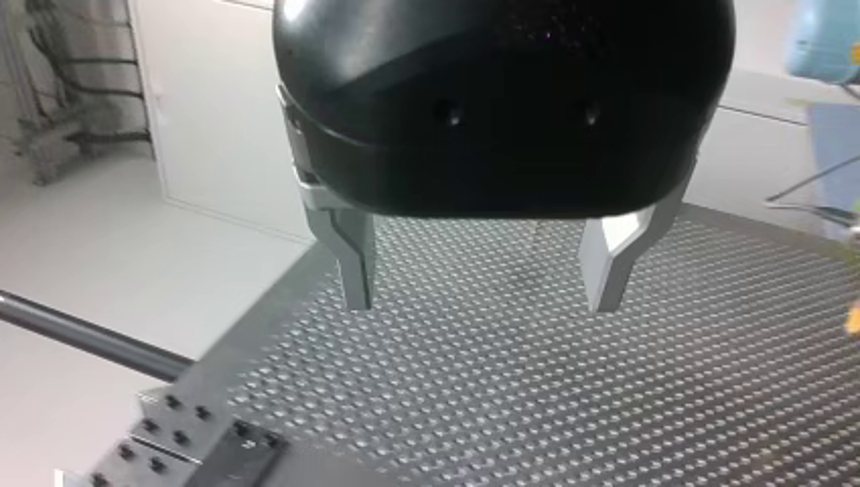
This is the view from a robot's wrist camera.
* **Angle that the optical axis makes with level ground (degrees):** 33 degrees
